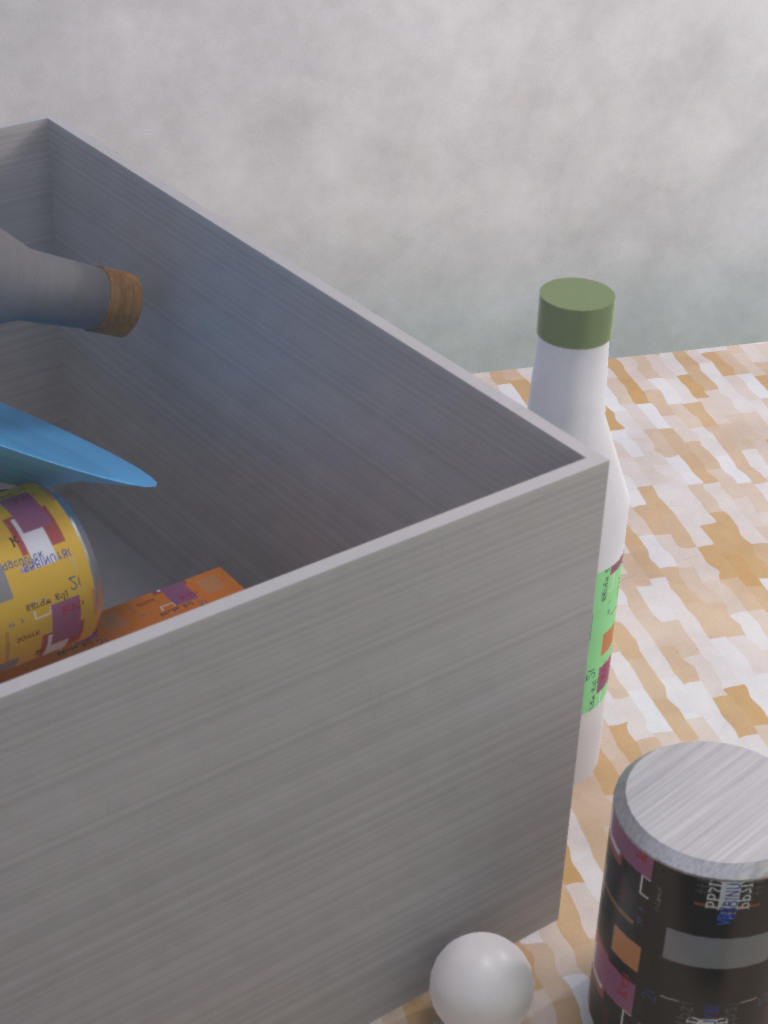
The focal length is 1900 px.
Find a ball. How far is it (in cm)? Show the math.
Location: (481, 981)
Opposite edges: (430, 978), (533, 978)
Span in the image = 533 − 430 = 103 px
True span ≈ 3.9 cm
Distance from the camera = focal length × true span ÷ span in the image = 1900 × 3.9 ÷ 103 = 71.9 cm
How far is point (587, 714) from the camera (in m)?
0.835
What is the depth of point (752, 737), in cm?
88.7
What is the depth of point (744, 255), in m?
1.297
